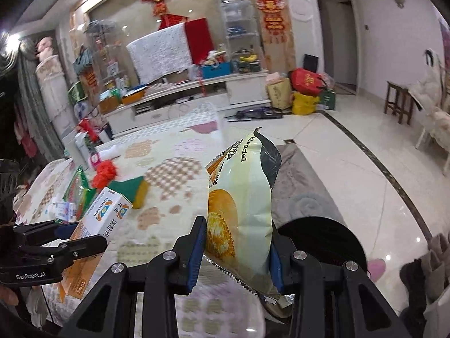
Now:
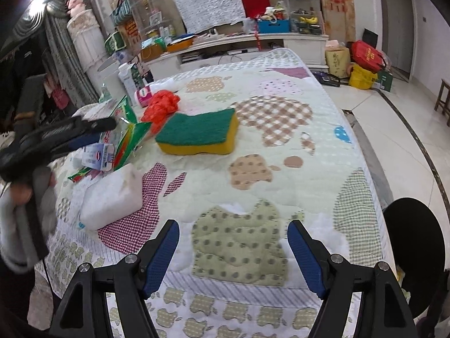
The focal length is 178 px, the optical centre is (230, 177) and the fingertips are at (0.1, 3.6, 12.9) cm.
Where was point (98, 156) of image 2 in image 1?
[66, 211]
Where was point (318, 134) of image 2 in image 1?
[199, 185]
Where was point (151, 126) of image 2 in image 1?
[97, 190]
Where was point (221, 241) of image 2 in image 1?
[129, 259]
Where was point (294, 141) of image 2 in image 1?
[180, 194]
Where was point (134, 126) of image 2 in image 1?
[86, 191]
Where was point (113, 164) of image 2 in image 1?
[77, 217]
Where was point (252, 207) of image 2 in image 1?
[146, 240]
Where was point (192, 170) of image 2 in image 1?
[119, 219]
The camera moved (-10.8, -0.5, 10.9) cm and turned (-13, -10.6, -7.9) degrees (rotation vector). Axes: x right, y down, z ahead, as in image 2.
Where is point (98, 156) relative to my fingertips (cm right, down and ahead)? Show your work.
Match in image 1: (66, 211)
Lens distortion: too large to triangulate
Depth ≈ 24.4 cm
Right of the camera ≈ -23.0 cm
Down from the camera ≈ -3.7 cm
Offset = (right, down, depth) − fingertips = (-23.0, -3.7, 24.4) − (0.1, 3.6, 12.9) = (-23.1, -7.3, 11.5) cm
Between the fingers? no
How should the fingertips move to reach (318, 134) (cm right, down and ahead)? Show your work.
Match in image 1: (199, 185)
Lens distortion: too large to triangulate
Depth ≈ 20.4 cm
Right of the camera ≈ 11.4 cm
Down from the camera ≈ -5.6 cm
Offset = (right, down, depth) − fingertips = (11.4, -5.6, 20.4) − (0.1, 3.6, 12.9) = (11.3, -9.2, 7.5) cm
Between the fingers? no
